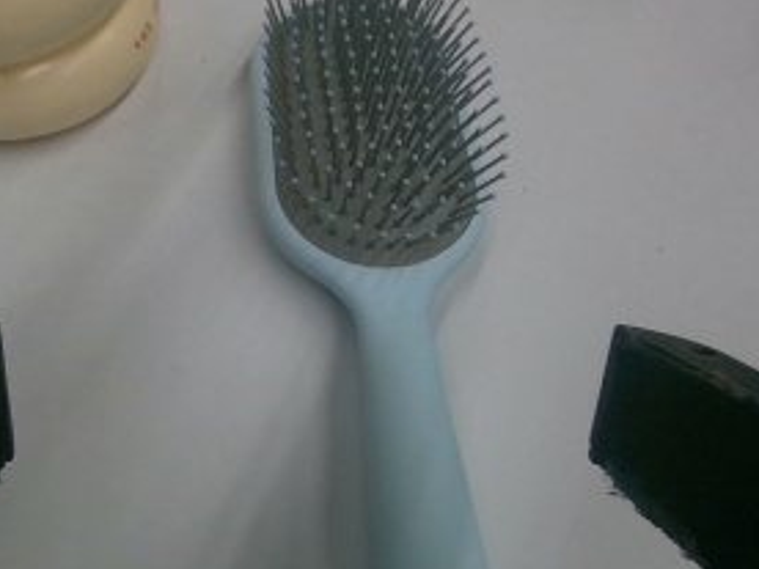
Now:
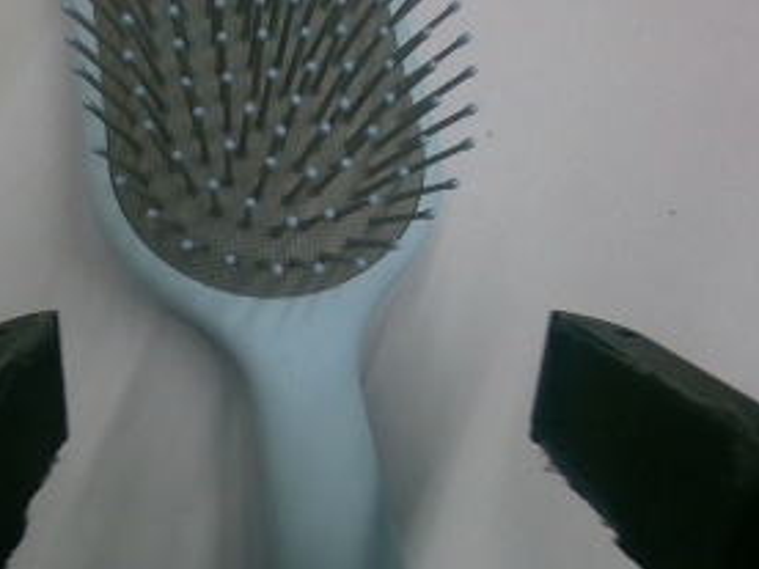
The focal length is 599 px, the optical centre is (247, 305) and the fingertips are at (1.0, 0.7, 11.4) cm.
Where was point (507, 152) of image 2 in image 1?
[537, 202]
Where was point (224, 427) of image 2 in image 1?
[338, 375]
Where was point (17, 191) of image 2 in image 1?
[205, 205]
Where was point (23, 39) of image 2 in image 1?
[215, 114]
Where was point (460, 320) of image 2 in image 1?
[503, 307]
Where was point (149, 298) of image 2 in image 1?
[291, 268]
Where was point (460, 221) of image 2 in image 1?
[503, 242]
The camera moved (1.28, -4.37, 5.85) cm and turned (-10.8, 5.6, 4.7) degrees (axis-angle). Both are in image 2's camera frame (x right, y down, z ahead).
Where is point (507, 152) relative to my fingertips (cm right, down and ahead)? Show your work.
Same point in image 1: (537, 202)
Lens distortion: small
Without the rotation = (537, 202) rotated by (10.8, -5.6, -4.7) degrees = (467, 65)
Disparity in y = 65 - 152 = -87 px
Pixels from centre = 65 - 305 = -240 px
Depth = (focal length * move down - pixels from centre * move ahead) / disparity = (599 * (-4.37) - (-240) * 5.85) / (-87) = (-2617.63 - (-1404)) / (-87) = -1213.63 / (-87) = 13.9 cm
Right of the camera = (x - centre x) * depth / focal length = (507 - 247) * 13.9 / 599 = 6.0 cm
Down from the camera = (y - centre y) * depth / focal length = (152 - 305) * 13.9 / 599 = -3.6 cm
Offset = (right, down, depth) - fingertips = (6.0, -3.6, 13.9) - (1.0, 0.7, 11.4) = (5.0, -4.3, 2.5) cm
Is that point where the fingertips would close? no
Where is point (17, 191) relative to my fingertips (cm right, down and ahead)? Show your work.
Same point in image 1: (205, 205)
Lens distortion: small
Without the rotation = (205, 205) rotated by (10.8, -5.6, -4.7) degrees = (128, 88)
Disparity in x = 128 - 17 = 111 px
Pixels from centre = 128 - 247 = -119 px
Depth = (focal length * move right - pixels from centre * move ahead) / disparity = (599 * 1.28 - (-119) * 5.85) / 111 = (766.72 - (-696.15)) / 111 = 1462.87 / 111 = 13.2 cm
Right of the camera = (x - centre x) * depth / focal length = (17 - 247) * 13.2 / 599 = -5.1 cm
Down from the camera = (y - centre y) * depth / focal length = (191 - 305) * 13.2 / 599 = -2.5 cm
Offset = (right, down, depth) - fingertips = (-5.1, -2.5, 13.2) - (1.0, 0.7, 11.4) = (-6.1, -3.2, 1.8) cm
Is that point where the fingertips would close? no
